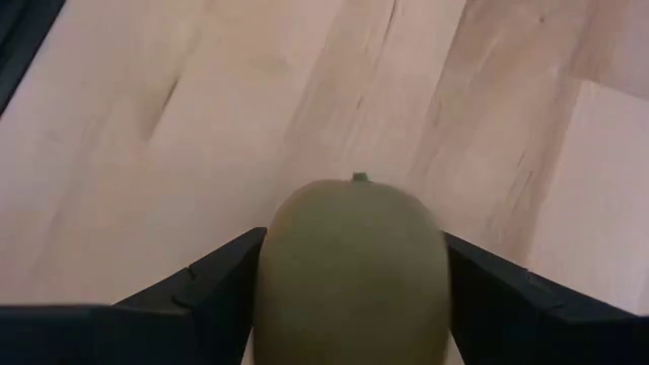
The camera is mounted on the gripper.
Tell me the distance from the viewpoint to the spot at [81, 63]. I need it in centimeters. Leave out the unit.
12.5
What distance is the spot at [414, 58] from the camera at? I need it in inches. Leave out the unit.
5.0
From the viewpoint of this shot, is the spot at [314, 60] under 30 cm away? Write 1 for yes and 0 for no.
1
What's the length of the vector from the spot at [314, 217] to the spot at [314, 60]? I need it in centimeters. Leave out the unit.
6.9
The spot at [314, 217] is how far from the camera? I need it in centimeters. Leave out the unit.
8.4
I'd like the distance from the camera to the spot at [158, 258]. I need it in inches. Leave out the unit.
4.5
